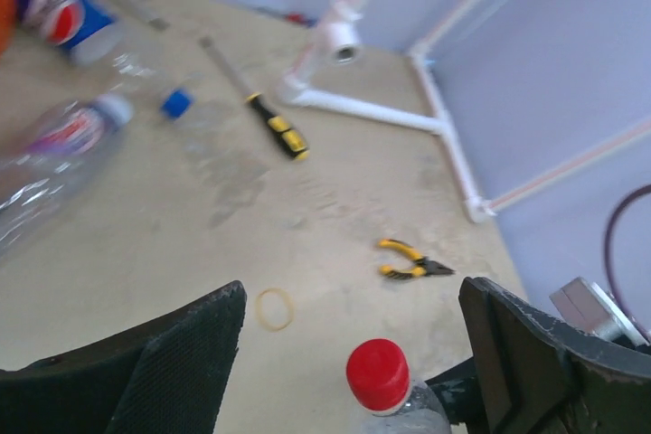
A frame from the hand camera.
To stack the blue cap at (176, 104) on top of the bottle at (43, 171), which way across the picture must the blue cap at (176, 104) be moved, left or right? left
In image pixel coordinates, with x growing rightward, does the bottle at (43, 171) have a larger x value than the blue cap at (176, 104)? no
